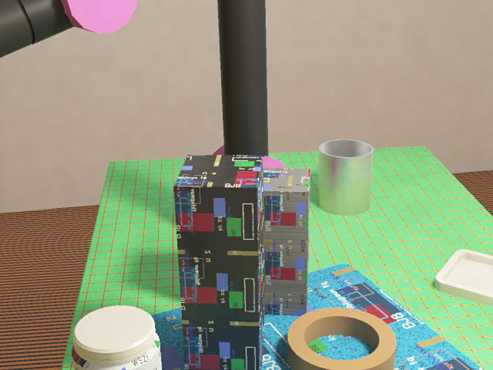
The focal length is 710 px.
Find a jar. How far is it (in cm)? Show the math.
Position in the image: (116, 341)
Edge pixels: (73, 337), (158, 337)
Size in the image = 158 - 73 = 85 px
Real size ~ 7.0 cm
Depth = focal length * real size / size in the image = 710 * 7.0 / 85 = 58.5 cm
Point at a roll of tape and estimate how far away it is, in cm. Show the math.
Position in the image: (340, 326)
Edge pixels: (287, 338), (395, 338)
Size in the image = 395 - 287 = 108 px
Real size ~ 10.8 cm
Depth = focal length * real size / size in the image = 710 * 10.8 / 108 = 71.0 cm
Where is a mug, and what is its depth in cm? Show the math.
Position in the image: (344, 176)
Edge pixels: (318, 176), (371, 178)
Size in the image = sqrt((371 - 318)**2 + (178 - 176)**2) = 53 px
Real size ~ 7.7 cm
Depth = focal length * real size / size in the image = 710 * 7.7 / 53 = 103.2 cm
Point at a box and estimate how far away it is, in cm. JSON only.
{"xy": [221, 260], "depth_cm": 63.9}
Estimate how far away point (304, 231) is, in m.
0.755
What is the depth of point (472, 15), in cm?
306.1
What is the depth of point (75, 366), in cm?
59.1
